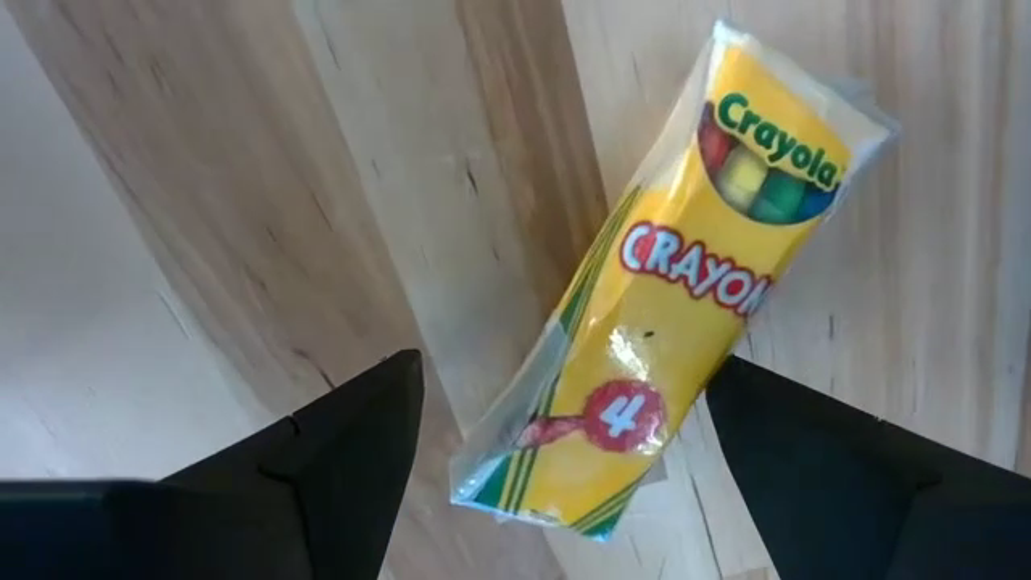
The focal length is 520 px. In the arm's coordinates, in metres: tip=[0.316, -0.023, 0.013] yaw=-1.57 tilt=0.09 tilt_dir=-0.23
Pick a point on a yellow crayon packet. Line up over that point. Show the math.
Yellow crayon packet: at (677, 306)
Spot straight below the gripper: (567, 386)
Offset right in the picture ≈ 0.015 m
Offset up in the picture ≈ 0.023 m
Picture right, in the arm's axes = (cos(yaw), sin(yaw)) = (cos(-1.57), sin(-1.57)) = (0.001, -1.000)
Picture up, in the arm's axes = (-sin(yaw), cos(yaw)) = (1.000, 0.001)
Move = offset right × picture right + offset up × picture up = 0.015 × (0.001, -1.000) + 0.023 × (1.000, 0.001) = (0.023, -0.015) m
New position = tip + move = (0.316, -0.023) + (0.023, -0.015) = (0.339, -0.038) m
Length of the move = √(0.023² + (-0.015)²) = 0.027 m
Lined up already (within 0.02 m)? 0.027 ≥ 0.02, so no
